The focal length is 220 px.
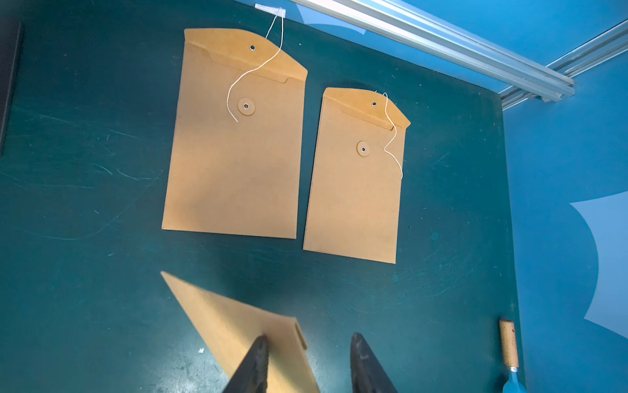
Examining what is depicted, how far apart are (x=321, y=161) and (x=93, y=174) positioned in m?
0.28

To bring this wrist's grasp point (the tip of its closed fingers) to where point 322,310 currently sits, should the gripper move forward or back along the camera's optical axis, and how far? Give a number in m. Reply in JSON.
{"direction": "forward", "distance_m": 0.234}

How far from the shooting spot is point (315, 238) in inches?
13.12

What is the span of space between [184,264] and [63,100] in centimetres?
21.9

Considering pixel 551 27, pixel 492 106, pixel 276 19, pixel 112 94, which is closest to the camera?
pixel 112 94

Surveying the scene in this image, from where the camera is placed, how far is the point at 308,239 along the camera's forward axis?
0.33 m

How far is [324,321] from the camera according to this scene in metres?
0.33

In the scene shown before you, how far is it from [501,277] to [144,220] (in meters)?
0.66

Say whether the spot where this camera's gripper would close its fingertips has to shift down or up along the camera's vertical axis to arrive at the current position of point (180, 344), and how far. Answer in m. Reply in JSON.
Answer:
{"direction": "down", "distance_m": 0.097}

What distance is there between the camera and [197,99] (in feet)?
0.96

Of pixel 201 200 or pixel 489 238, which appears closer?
pixel 201 200

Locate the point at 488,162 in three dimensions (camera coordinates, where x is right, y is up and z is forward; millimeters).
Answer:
(398, 107, 488)

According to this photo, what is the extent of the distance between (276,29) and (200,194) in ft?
0.88

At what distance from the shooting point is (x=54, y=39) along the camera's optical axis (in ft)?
0.82

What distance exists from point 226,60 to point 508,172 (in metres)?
0.63

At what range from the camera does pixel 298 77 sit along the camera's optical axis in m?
0.34

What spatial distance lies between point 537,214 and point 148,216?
28.02 inches

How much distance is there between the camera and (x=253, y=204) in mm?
307

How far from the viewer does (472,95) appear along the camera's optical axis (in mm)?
490

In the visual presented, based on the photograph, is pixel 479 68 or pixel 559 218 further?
pixel 559 218

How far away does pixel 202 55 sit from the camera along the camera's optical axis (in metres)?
0.30

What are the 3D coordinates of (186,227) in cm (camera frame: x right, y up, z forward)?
(-15.5, -1.6, 27.7)

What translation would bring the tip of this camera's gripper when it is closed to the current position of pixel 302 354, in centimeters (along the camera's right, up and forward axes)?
(-0.3, -0.1, -0.9)

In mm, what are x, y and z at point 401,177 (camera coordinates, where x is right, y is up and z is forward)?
(165, 61, 397)

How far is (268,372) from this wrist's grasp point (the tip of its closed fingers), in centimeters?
2.8

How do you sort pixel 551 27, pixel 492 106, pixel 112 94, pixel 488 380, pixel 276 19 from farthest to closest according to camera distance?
pixel 492 106 → pixel 488 380 → pixel 551 27 → pixel 276 19 → pixel 112 94

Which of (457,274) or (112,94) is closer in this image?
(112,94)
